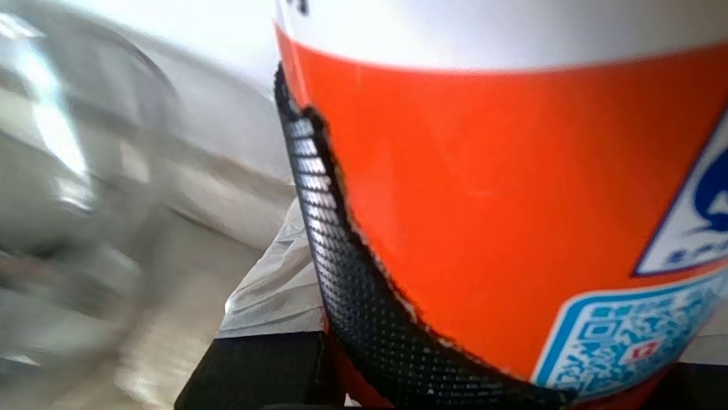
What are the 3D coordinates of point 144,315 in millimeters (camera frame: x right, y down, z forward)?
(-88, 44, 227)

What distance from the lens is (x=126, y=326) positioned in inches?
8.75

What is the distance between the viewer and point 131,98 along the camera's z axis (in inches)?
9.59

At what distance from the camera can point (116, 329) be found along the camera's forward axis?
22.0 centimetres

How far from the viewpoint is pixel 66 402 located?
0.209 meters

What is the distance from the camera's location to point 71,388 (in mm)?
211

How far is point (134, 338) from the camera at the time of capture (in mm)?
220

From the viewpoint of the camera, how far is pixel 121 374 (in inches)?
8.41

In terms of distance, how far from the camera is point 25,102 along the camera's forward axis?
10.98 inches

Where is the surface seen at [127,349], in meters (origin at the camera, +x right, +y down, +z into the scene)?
(-0.090, 0.056, 0.218)

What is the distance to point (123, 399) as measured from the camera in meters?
0.210
